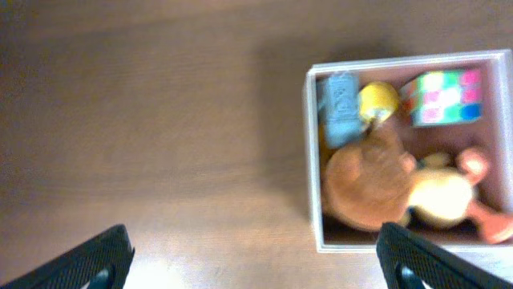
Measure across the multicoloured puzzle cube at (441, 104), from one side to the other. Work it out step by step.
Real size ≈ 6.0 cm
Edges: (439, 70), (443, 123)
Size in pixels = √((443 - 439)² + (123 - 70)²) = 53 px
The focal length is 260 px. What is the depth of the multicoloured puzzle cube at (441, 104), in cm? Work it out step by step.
Depth = focal length × real size / size in pixels = 260 × 6.0 / 53 = 29.4 cm
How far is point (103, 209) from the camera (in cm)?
40.1
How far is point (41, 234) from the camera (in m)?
0.413
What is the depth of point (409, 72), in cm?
30.7
